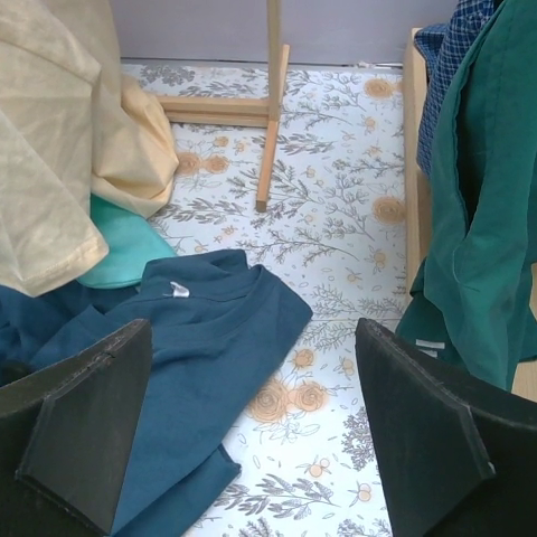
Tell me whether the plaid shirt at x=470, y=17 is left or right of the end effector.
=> Right.
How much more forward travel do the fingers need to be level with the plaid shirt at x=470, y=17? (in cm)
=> Approx. 17 centimetres.
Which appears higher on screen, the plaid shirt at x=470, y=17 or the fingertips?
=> The plaid shirt at x=470, y=17.
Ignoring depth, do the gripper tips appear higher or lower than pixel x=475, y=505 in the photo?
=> Higher.
